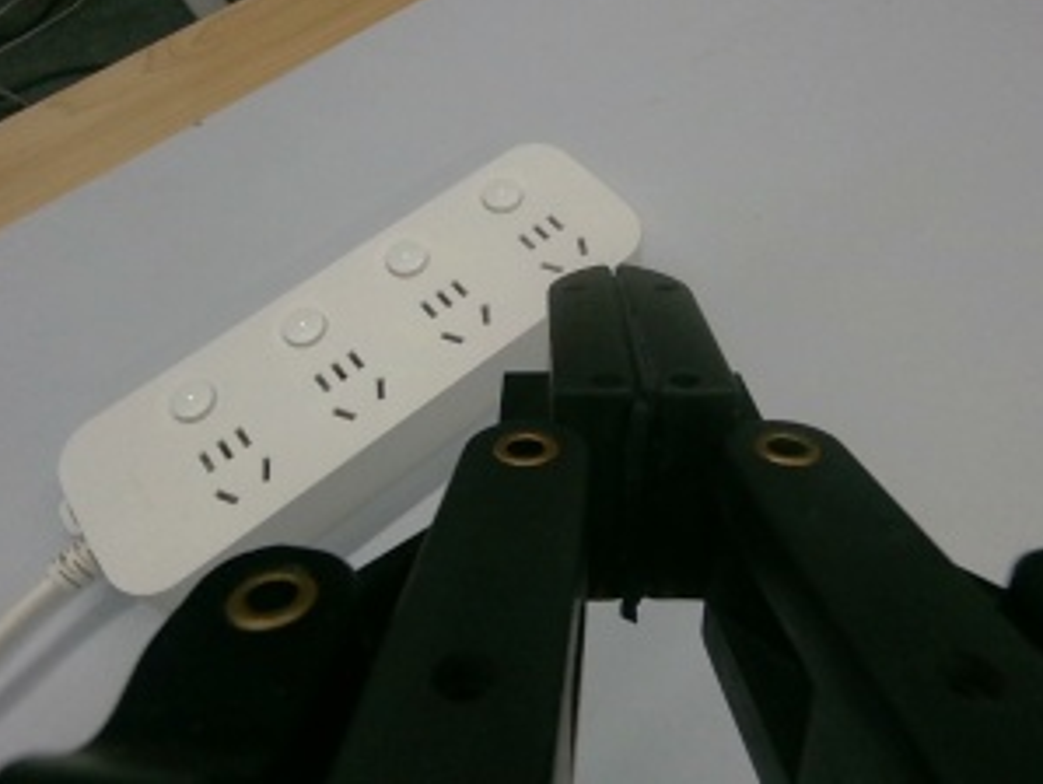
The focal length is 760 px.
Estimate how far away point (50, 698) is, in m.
0.231
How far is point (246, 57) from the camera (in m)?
0.398
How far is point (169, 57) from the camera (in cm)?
40.4
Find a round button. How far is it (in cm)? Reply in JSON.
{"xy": [194, 400], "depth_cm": 24.2}
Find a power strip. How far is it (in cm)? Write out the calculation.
Location: (232, 460)
Edges: (97, 547), (627, 207)
Span in the image = √((627 - 97)² + (547 - 207)²) = 630 px
Physical span ≈ 20.1 cm
Distance = focal length × physical span / span in the image = 760 × 20.1 / 630 = 24.2 cm
